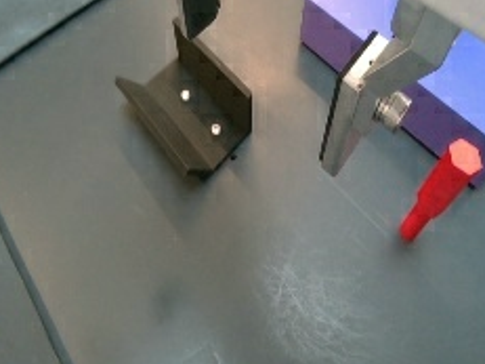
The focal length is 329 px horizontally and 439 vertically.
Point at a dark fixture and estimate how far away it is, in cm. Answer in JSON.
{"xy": [192, 114], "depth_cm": 36.3}
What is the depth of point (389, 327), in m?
0.274
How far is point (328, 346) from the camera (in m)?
0.268
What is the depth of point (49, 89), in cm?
38.7
